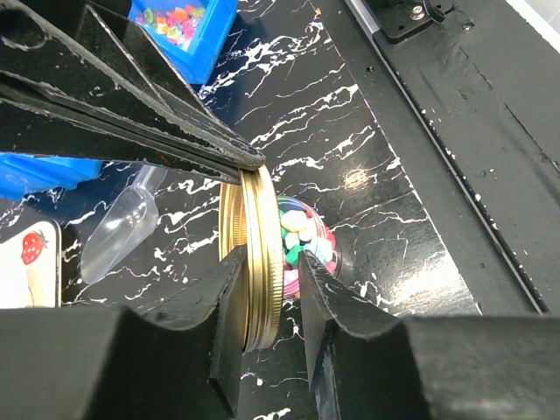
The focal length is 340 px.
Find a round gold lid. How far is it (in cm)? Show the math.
Position in the image: (249, 218)
Endpoints: (243, 170), (260, 349)
Size in pixels = sqrt((260 - 243)**2 + (349 - 170)**2) = 180 px
Actual size ~ 6.9 cm
Distance from the camera = focal length * actual size / size in pixels = 340 * 6.9 / 180 = 13.0 cm
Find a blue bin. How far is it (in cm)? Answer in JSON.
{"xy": [195, 63], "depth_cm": 42.7}
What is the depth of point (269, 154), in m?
0.390
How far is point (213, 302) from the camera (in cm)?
8.3
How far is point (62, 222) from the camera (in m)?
0.501
